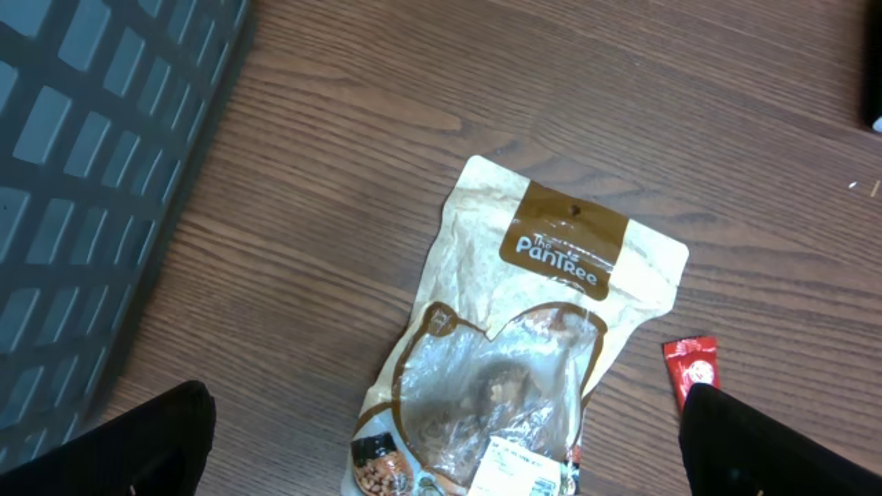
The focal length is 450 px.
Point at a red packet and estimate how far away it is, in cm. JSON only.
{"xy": [691, 353], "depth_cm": 29.3}
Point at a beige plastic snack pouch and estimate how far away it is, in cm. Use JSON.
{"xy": [549, 274], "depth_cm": 26.7}
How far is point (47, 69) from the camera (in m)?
0.143
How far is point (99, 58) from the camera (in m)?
0.162
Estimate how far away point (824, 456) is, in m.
0.065
